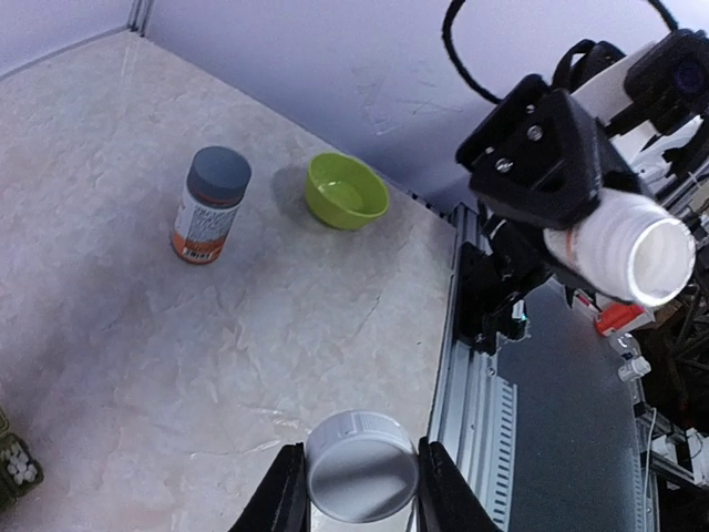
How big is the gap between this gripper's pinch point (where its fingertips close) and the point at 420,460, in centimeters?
1.6

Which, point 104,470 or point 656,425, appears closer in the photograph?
point 104,470

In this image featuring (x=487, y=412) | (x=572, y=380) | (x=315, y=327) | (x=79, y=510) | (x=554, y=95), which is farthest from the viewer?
(x=572, y=380)

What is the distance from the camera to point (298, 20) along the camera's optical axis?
1.837 feet

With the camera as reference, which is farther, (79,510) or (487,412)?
(487,412)

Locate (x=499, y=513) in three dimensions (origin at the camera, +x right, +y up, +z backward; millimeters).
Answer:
(155, -268, -347)

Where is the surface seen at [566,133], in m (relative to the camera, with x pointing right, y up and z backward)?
(0.080, 0.051, -0.129)

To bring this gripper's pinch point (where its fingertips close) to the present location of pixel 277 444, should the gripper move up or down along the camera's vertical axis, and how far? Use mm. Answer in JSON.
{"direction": "down", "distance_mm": 97}

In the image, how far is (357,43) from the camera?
56.7 cm

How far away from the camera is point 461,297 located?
524mm

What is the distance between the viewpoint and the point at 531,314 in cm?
60.6

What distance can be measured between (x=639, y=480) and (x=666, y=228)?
0.712 metres

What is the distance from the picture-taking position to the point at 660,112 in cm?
13.3

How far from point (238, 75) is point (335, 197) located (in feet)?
1.159

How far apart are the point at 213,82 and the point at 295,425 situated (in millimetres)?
530

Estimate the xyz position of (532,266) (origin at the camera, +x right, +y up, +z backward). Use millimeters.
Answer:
(217, 0, -450)

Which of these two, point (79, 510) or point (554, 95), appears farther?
point (79, 510)

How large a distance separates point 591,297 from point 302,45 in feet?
2.588

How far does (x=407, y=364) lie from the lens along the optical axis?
0.420 metres

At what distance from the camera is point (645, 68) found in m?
0.127

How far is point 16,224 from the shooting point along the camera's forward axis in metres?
0.273

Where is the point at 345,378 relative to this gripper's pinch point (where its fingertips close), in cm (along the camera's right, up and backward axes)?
(-1.2, -5.8, -27.6)

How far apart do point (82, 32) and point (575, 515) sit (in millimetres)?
1064

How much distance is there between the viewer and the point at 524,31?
1.578 feet

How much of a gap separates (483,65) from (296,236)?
1.303ft

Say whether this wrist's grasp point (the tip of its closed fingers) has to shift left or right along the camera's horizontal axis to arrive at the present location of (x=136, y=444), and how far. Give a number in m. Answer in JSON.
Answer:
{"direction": "left", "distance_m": 0.164}

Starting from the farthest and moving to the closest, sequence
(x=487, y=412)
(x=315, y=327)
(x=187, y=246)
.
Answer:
(x=487, y=412)
(x=315, y=327)
(x=187, y=246)
